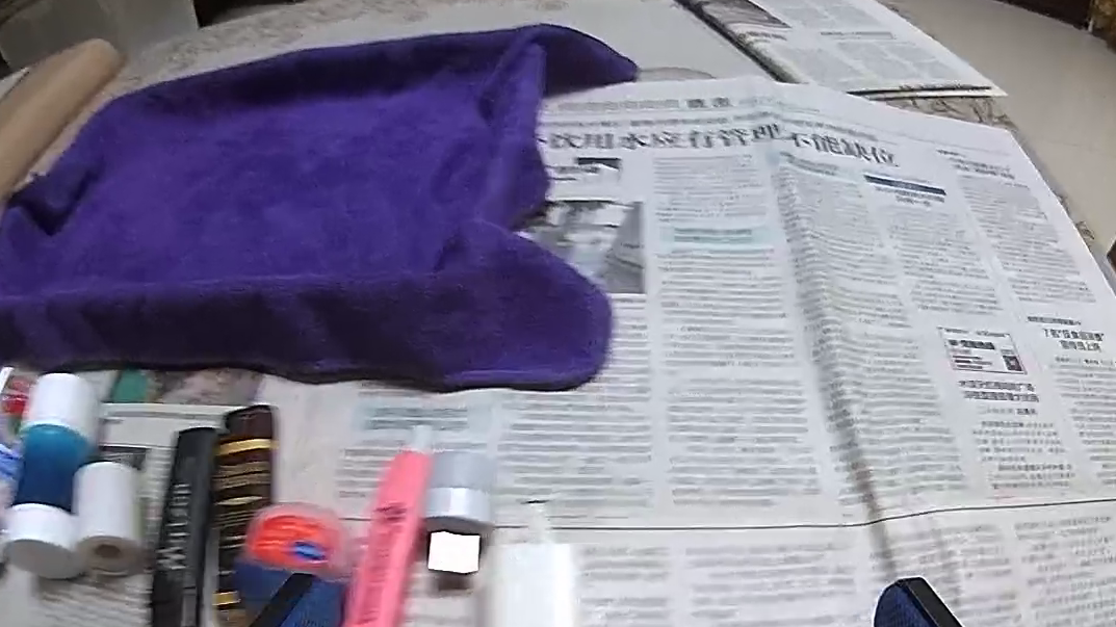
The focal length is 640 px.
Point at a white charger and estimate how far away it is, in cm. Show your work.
Pixel: (534, 625)
Edge pixels: (482, 596), (576, 589)
Size in the image = √((576 − 482)² + (596 − 589)²) = 94 px
True size ≈ 2.4 cm
Distance = focal length × true size ÷ size in the image = 640 × 2.4 ÷ 94 = 16.3 cm
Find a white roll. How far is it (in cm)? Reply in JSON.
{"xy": [106, 489], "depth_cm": 16.8}
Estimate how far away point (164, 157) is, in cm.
31.7
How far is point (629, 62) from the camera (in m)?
0.341
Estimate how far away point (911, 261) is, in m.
0.259
